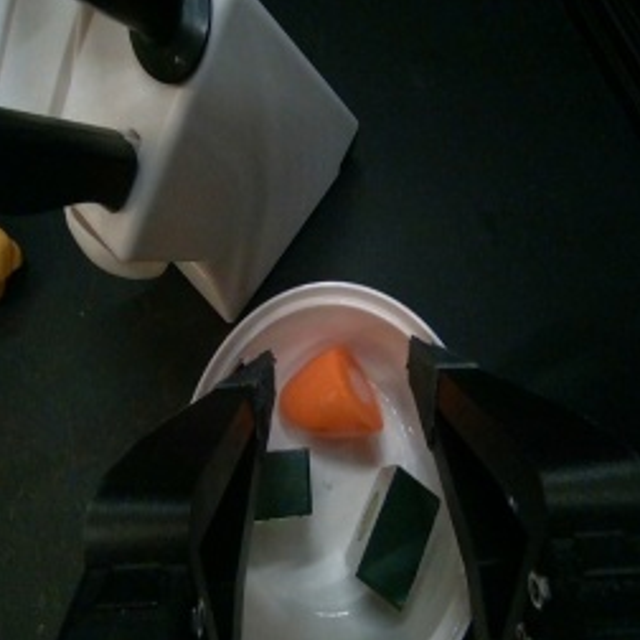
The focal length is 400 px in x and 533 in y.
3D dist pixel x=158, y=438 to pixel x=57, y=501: 9.3 centimeters
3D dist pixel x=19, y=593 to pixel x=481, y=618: 15.4 centimeters
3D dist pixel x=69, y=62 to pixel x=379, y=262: 12.3 centimeters
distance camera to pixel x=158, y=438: 8.9 centimeters
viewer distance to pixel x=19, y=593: 14.2 centimeters
